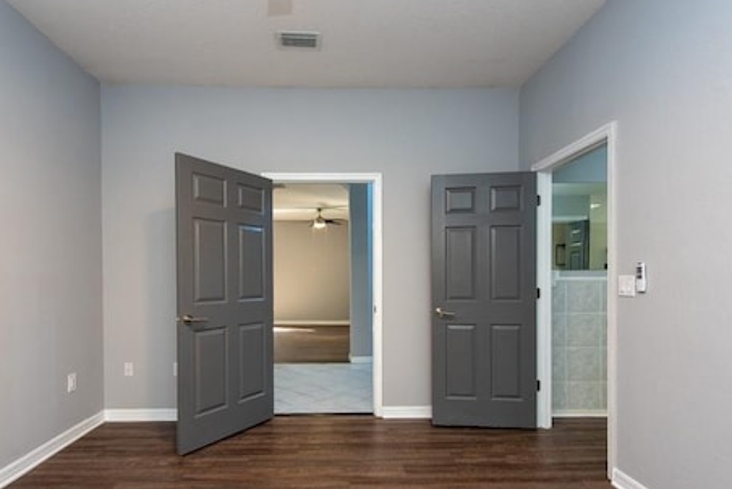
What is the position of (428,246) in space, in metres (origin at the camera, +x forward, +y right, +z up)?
(4.11, 0.52, -0.03)

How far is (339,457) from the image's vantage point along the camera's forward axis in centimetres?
304

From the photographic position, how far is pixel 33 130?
298cm

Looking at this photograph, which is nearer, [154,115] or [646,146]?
[646,146]

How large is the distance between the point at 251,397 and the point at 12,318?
1740 mm

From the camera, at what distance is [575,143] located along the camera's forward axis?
3277 millimetres

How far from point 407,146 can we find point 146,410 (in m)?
3.13

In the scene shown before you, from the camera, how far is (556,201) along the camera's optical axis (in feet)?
18.0

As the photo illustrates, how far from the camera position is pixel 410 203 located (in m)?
4.14

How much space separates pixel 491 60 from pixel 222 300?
2.68 m

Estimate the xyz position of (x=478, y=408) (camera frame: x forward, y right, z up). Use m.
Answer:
(3.76, 0.89, -1.32)

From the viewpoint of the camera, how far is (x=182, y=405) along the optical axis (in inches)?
121

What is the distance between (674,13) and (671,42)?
0.13 m

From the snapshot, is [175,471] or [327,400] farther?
[327,400]

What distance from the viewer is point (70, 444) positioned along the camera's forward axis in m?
3.15

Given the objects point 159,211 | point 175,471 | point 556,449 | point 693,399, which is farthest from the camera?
point 159,211

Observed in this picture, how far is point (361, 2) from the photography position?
113 inches

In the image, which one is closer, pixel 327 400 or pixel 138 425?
pixel 138 425

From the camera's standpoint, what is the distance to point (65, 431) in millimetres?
3143

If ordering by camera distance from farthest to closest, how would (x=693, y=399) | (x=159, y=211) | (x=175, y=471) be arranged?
(x=159, y=211), (x=175, y=471), (x=693, y=399)

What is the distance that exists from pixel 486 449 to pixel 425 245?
1.69m

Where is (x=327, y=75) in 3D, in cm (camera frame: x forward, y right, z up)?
(385, -31, 132)

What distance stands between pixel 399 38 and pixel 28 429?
3.49 meters
